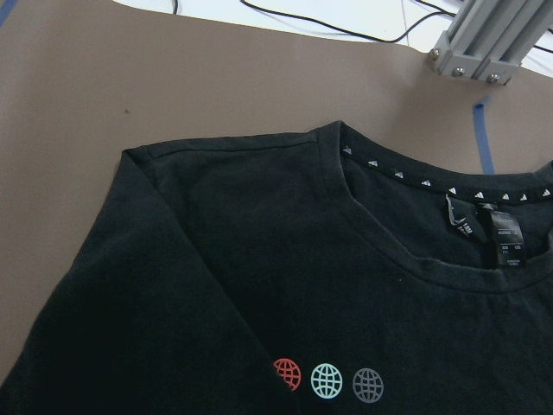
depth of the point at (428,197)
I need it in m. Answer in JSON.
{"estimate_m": 0.288}
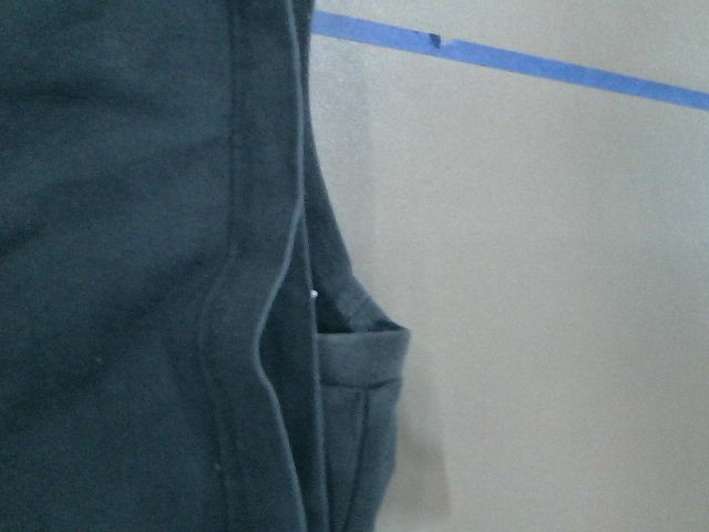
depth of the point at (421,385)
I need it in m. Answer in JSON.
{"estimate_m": 0.177}
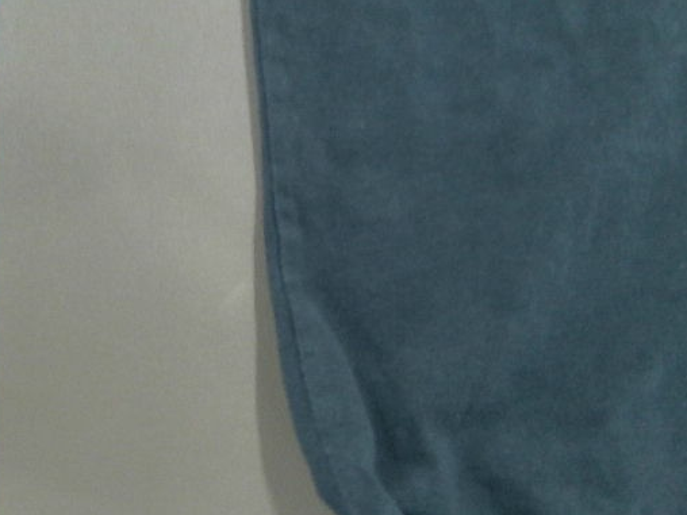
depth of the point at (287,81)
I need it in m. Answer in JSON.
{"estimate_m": 0.175}
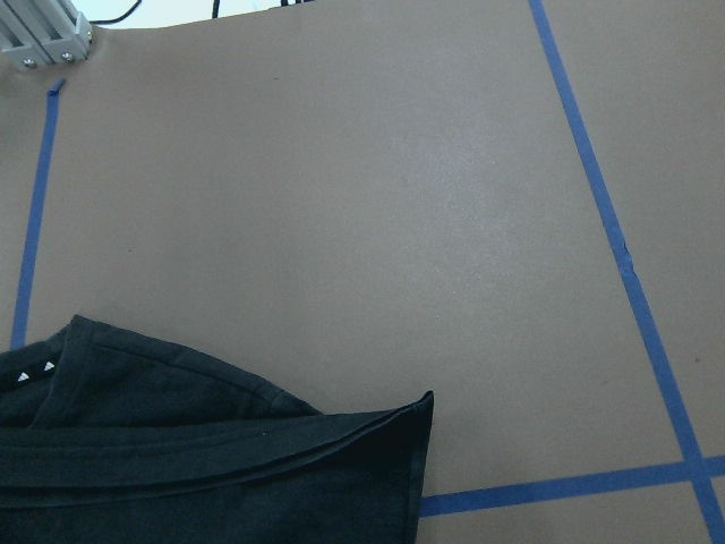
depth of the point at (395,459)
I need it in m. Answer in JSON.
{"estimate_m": 0.293}
